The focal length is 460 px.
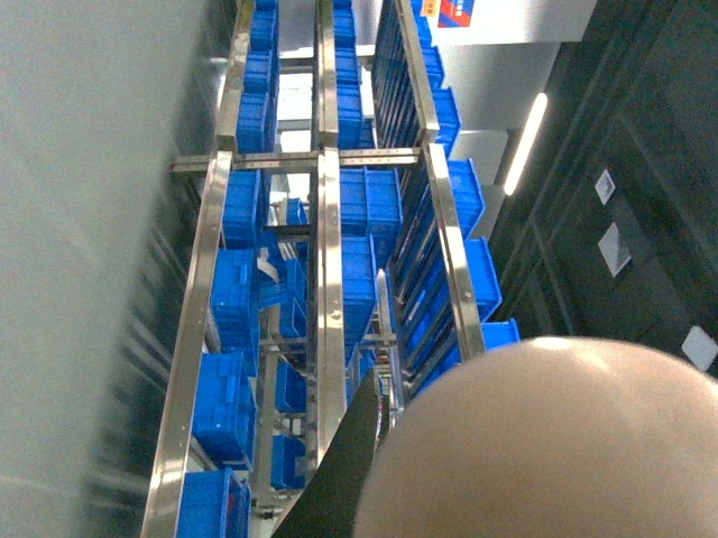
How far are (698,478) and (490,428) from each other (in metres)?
0.025

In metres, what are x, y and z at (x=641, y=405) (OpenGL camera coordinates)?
(0.037, -0.017, -0.062)

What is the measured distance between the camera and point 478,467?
0.205 ft

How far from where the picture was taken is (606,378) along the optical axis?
2.61 inches

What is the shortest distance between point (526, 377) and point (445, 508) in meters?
0.023

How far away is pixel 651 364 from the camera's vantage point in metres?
0.068

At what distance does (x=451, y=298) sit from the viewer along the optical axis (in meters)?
1.871

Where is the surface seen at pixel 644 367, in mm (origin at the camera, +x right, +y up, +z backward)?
(41, -13, -67)

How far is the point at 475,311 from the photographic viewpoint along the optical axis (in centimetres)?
181.3

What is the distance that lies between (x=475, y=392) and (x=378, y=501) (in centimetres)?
2.3

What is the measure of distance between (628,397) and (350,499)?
0.050m

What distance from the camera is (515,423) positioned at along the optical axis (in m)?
0.065

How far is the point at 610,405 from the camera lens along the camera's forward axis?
0.063 m

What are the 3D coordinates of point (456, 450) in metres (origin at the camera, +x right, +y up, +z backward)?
(0.012, -0.024, -0.065)

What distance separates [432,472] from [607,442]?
24 millimetres

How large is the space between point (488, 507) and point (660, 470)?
0.022 metres

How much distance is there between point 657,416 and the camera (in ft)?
0.199

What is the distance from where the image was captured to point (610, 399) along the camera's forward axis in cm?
6.3
